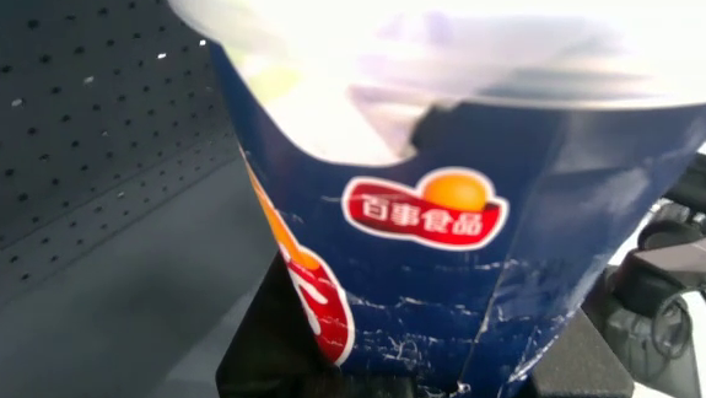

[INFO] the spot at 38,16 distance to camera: 10.4 inches.
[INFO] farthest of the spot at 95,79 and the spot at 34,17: The spot at 95,79.
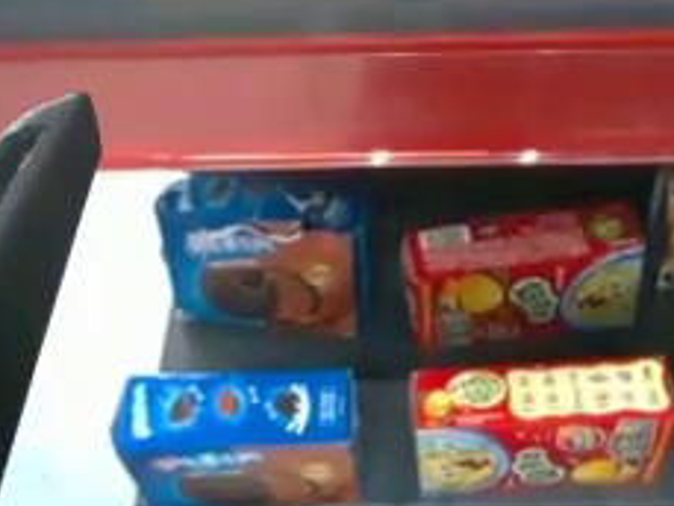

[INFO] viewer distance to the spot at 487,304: 23.2 inches.
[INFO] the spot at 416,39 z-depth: 9.7 inches.
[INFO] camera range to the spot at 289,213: 23.4 inches.
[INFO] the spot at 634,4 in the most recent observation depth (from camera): 9.9 inches.
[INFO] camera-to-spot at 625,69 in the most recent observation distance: 9.4 inches.
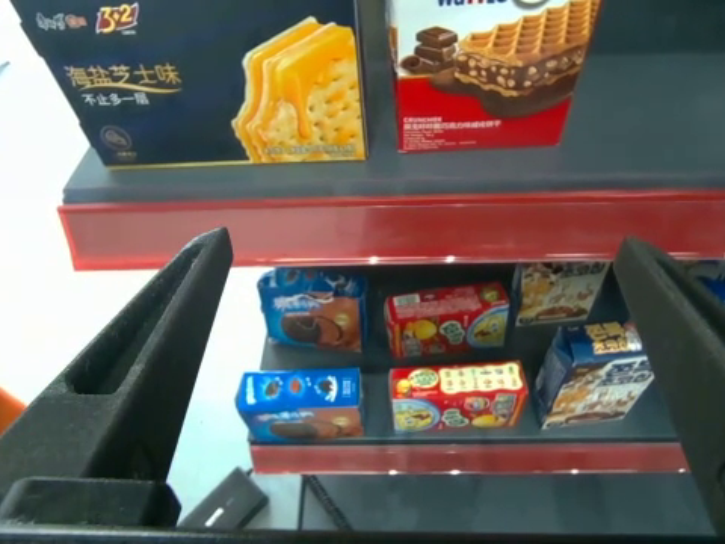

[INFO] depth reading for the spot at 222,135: 10.2 inches.
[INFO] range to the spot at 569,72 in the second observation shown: 9.5 inches.
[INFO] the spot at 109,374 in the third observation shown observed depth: 3.4 inches.
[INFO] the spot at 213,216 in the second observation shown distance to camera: 23.5 inches.
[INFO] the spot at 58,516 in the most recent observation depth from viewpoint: 2.5 inches.
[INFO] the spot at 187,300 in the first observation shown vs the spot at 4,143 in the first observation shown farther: The spot at 187,300 in the first observation shown.
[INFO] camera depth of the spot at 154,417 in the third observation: 3.5 inches.
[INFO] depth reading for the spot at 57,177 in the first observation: 12.9 inches.
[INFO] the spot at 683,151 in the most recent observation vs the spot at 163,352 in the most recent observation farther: The spot at 683,151 in the most recent observation.
